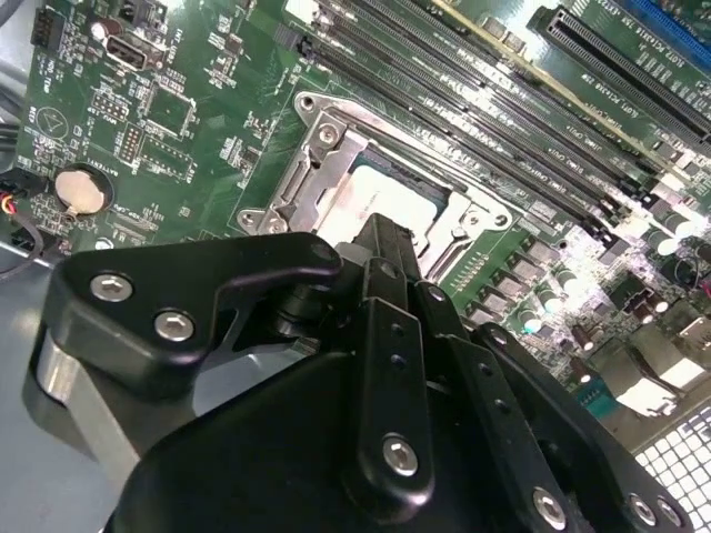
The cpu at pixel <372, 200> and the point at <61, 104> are 12.9 centimetres apart.
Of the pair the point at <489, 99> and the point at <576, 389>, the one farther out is the point at <576, 389>.
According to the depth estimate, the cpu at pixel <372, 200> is 18.0 centimetres from the camera.
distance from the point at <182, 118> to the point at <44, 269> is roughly 9.8 centimetres
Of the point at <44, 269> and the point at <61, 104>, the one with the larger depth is the point at <44, 269>.
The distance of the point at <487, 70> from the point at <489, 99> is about 1.0 centimetres.
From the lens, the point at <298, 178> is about 17.8 centimetres away.
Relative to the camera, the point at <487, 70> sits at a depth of 16.0 centimetres.
